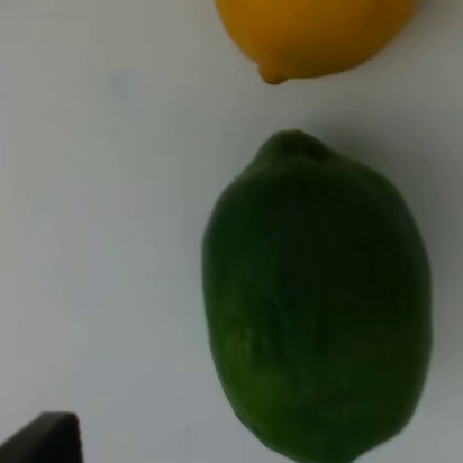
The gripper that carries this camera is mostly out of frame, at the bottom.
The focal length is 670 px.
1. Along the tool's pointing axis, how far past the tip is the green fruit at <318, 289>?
Approx. 0.051 meters.
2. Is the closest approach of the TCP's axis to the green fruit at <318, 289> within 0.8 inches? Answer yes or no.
Yes.
